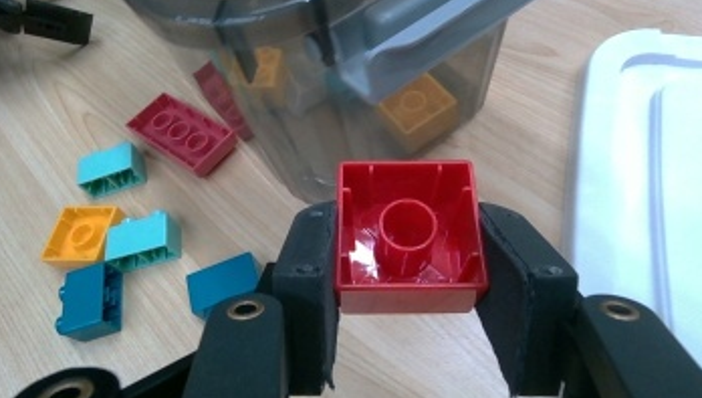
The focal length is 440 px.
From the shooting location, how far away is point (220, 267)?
0.20 metres

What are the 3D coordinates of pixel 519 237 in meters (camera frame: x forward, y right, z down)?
(0.079, 0.031, 0.007)

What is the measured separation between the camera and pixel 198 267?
0.22 meters

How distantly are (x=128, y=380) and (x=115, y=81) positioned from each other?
0.21 metres

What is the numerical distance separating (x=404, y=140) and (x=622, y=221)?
0.347ft

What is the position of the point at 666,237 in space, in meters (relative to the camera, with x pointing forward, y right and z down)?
(0.184, 0.138, 0.017)

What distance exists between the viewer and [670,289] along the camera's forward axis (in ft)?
0.56

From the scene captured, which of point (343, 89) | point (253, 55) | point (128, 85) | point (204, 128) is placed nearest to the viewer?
point (253, 55)

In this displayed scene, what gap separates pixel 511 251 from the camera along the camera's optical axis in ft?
0.25

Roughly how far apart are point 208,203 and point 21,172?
5.20 inches

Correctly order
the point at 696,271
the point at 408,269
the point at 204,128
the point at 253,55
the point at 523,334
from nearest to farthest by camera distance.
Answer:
the point at 523,334
the point at 408,269
the point at 253,55
the point at 696,271
the point at 204,128

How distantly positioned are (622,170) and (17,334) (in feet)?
1.00

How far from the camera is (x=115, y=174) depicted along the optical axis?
255mm

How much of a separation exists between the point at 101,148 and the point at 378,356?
214 millimetres

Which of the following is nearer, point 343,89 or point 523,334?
point 523,334

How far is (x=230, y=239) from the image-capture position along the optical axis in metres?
0.23

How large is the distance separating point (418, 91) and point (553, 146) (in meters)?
0.09

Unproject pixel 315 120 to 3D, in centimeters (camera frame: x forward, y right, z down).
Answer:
(16.2, -1.3, -2.9)

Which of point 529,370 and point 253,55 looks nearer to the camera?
point 529,370

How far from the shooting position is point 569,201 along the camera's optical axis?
0.668 feet

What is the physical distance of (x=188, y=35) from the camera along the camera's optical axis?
11.3 cm

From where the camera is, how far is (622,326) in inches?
2.38

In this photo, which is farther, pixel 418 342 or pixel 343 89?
pixel 418 342
